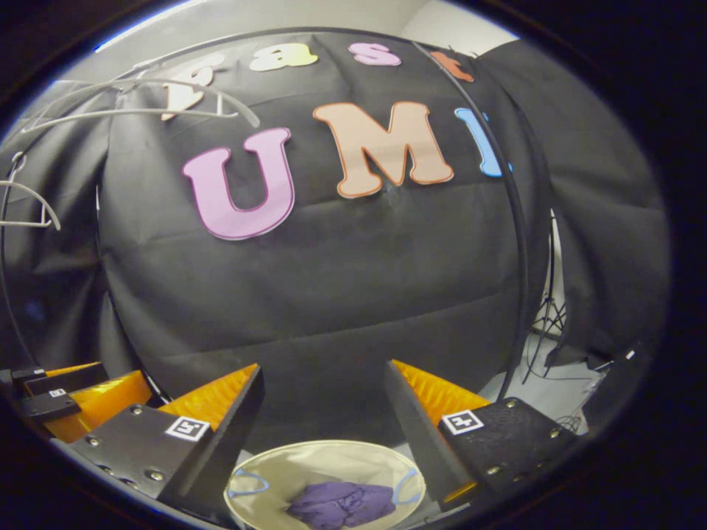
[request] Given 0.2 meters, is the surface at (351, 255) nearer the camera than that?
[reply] no
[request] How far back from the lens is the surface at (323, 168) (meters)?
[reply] 0.499 meters
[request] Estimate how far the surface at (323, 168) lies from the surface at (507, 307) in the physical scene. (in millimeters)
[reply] 682 millimeters
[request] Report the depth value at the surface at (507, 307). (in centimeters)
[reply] 60.6 centimeters
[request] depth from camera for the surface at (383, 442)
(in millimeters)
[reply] 587 millimeters
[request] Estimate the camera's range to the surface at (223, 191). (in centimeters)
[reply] 47.0 centimeters
